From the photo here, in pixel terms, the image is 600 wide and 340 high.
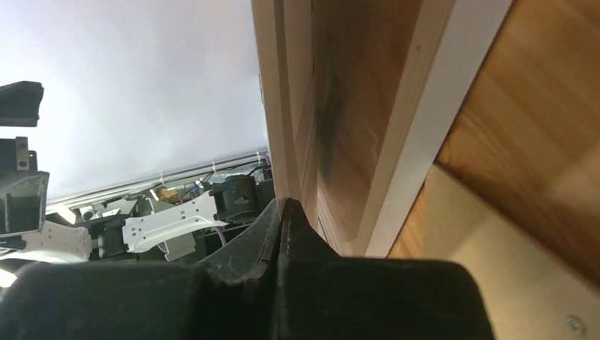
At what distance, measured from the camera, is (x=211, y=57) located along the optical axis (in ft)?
2.28

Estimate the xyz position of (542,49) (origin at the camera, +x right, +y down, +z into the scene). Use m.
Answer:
(0.071, -0.035, 0.092)

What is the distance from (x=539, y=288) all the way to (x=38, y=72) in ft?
2.68

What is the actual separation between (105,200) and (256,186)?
619 mm

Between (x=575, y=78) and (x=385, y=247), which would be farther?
(x=385, y=247)

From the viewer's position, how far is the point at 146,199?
951 millimetres

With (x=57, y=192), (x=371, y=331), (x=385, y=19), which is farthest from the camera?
(x=57, y=192)

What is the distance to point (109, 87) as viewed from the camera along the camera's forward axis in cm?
68.0

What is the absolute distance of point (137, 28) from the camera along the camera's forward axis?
598mm

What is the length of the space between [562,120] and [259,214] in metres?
0.52

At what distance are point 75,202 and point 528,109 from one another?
109.7 cm

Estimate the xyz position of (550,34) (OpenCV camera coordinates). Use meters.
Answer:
(0.070, -0.038, 0.089)

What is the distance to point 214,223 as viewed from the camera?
58.0 cm

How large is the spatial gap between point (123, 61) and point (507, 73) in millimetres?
719

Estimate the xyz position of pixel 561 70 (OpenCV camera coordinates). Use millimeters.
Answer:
(73, -28, 88)

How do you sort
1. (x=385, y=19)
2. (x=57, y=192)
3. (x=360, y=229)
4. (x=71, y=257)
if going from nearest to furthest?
(x=385, y=19), (x=360, y=229), (x=71, y=257), (x=57, y=192)

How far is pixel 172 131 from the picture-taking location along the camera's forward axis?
0.83 meters

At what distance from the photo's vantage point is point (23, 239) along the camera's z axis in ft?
1.38

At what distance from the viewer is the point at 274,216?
0.375 ft

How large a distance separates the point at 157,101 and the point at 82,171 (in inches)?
12.80

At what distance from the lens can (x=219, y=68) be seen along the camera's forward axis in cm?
72.3

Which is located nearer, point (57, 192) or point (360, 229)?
point (360, 229)

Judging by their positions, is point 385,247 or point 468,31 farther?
point 385,247
